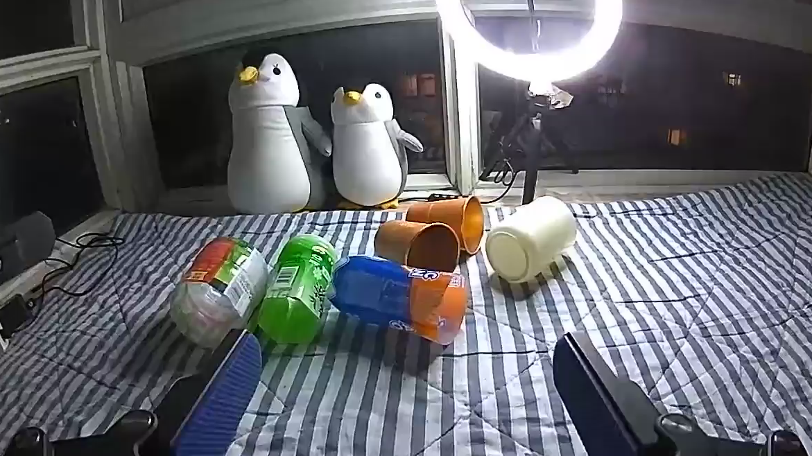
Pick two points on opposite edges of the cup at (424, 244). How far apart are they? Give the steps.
Actual span ≈ 10.1 cm
Edges: (374, 238), (459, 249)
Apparent span = √((459 − 374)² + (249 − 238)²) = 86 px
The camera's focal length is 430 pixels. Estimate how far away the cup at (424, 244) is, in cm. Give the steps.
Distance from the camera = focal length × actual span ÷ apparent span = 430 × 10.1 ÷ 86 = 50.5 cm
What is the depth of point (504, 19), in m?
0.66
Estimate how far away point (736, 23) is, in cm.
59.2
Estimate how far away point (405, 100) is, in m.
0.78
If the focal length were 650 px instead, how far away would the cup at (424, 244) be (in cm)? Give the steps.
Distance from the camera = focal length × actual span ÷ apparent span = 650 × 10.1 ÷ 86 = 76.3 cm
